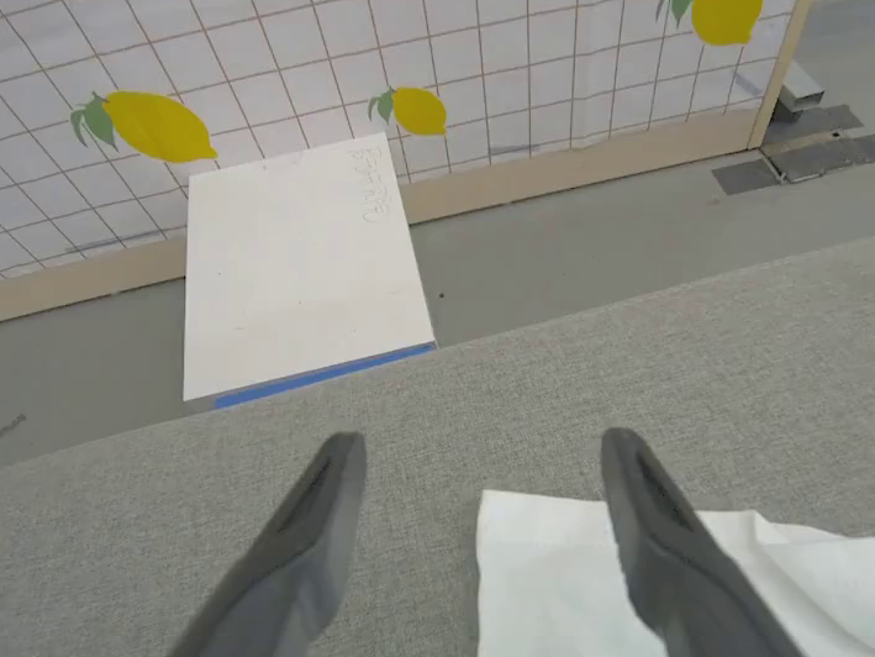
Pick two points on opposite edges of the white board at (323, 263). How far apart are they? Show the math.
Physical size ≈ 22.0 cm
Edges: (185, 297), (411, 242)
Apparent size = √((411 − 185)² + (297 − 242)²) = 233 px
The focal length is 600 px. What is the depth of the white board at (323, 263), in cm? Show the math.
Depth = focal length × physical size ÷ apparent size = 600 × 22.0 ÷ 233 = 56.7 cm
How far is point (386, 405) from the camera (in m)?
0.24
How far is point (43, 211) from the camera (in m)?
0.64
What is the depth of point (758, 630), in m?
0.07
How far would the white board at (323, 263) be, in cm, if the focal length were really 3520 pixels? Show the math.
Depth = focal length × physical size ÷ apparent size = 3520 × 22.0 ÷ 233 = 332.4 cm
